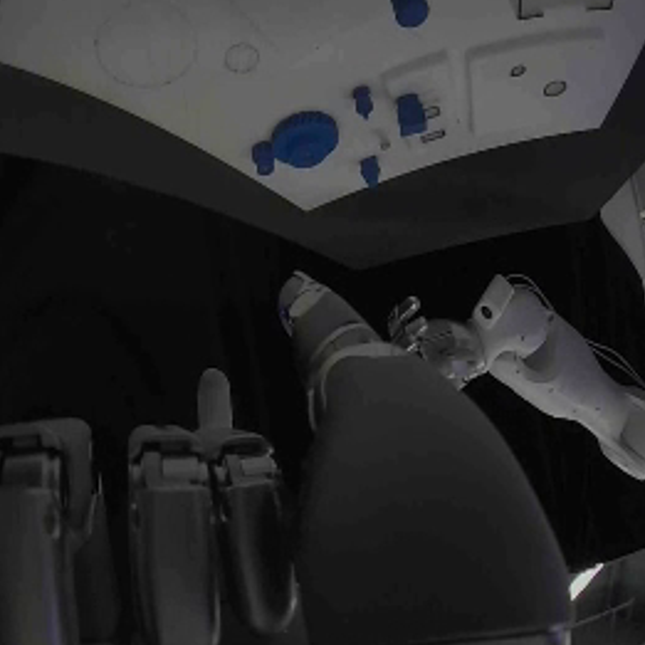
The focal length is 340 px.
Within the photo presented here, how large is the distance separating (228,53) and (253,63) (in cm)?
1.9

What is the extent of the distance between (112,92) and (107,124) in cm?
4.0

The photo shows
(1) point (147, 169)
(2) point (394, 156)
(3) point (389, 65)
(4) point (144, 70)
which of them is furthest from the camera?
(2) point (394, 156)

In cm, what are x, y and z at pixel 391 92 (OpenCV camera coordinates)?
(5.8, -15.3, 25.3)

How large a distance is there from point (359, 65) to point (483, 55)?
0.315 ft

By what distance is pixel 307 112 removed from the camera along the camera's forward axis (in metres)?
0.272

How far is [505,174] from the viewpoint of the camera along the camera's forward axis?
1.405 feet

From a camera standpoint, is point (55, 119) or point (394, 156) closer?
point (55, 119)

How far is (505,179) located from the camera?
0.442 meters

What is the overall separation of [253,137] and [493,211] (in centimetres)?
46.1

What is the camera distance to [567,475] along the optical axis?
106.8 centimetres

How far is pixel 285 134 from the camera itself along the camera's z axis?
0.278 metres

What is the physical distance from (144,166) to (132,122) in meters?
0.063

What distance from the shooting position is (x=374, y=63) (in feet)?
0.751

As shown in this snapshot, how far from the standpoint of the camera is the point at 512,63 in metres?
0.218

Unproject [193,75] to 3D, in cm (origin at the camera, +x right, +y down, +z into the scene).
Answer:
(-8.6, -14.3, 20.4)

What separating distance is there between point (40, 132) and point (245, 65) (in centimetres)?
16.6

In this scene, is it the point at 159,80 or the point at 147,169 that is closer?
the point at 159,80

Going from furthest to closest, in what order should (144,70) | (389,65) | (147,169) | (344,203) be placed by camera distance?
(344,203) → (147,169) → (389,65) → (144,70)

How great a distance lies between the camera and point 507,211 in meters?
0.559

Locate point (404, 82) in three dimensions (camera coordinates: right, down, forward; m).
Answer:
(0.066, -0.156, 0.244)

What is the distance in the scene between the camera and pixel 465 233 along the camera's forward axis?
67.0 centimetres

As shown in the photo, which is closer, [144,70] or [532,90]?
[144,70]
